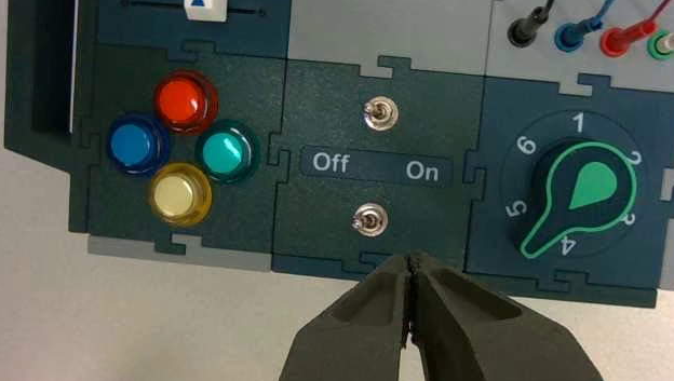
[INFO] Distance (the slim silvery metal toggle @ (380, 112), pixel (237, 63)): 0.077 m.
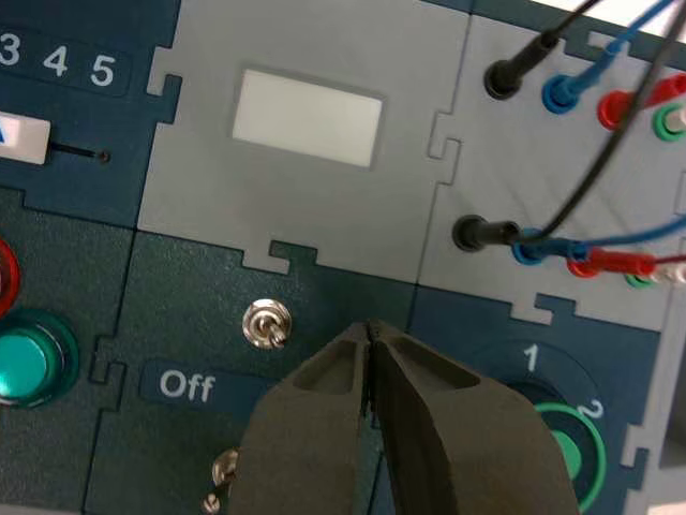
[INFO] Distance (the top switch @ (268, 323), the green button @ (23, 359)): 0.079 m.
